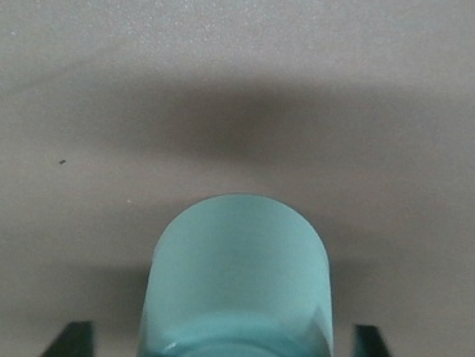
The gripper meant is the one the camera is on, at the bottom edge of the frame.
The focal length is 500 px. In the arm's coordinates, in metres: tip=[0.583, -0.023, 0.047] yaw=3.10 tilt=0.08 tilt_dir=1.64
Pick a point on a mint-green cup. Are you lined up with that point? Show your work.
Mint-green cup: at (236, 333)
Going straight down, the gripper lands at: (227, 342)
Offset right in the picture ~ 0.004 m
Offset up in the picture ~ 0.021 m
Picture right, in the arm's axes = (cos(yaw), sin(yaw)) = (cos(3.10), sin(3.10)) = (-0.999, 0.042)
Picture up, in the arm's axes = (-sin(yaw), cos(yaw)) = (-0.042, -0.999)
Move = offset right * picture right + offset up * picture up = 0.004 * (-0.999, 0.042) + 0.021 * (-0.042, -0.999) = (-0.005, -0.021) m
New position = tip + move = (0.583, -0.023) + (-0.005, -0.021) = (0.578, -0.044) m
Length of the move = sqrt((-0.005)**2 + (-0.021)**2) = 0.022 m
Lined up (within 0.02 m)? 0.022 >= 0.02, so no
